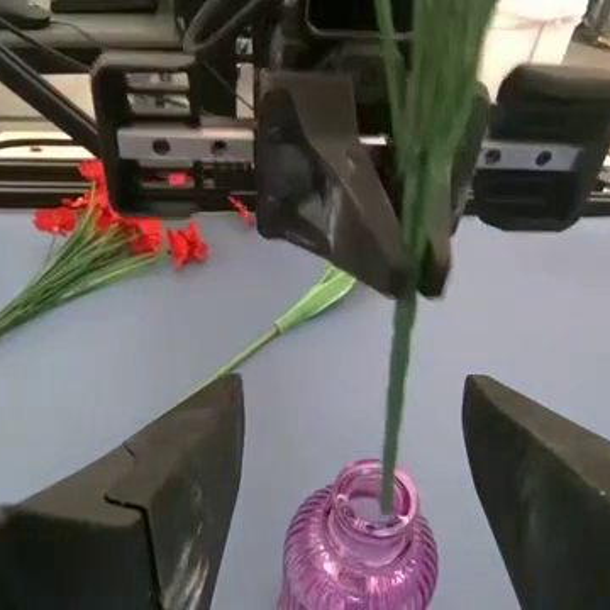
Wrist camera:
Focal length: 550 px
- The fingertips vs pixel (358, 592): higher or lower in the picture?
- higher
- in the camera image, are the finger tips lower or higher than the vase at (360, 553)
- higher
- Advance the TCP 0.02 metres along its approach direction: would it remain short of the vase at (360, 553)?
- yes
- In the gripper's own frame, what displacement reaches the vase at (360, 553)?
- right 0.009 metres / down 0.092 metres / forward 0.053 metres
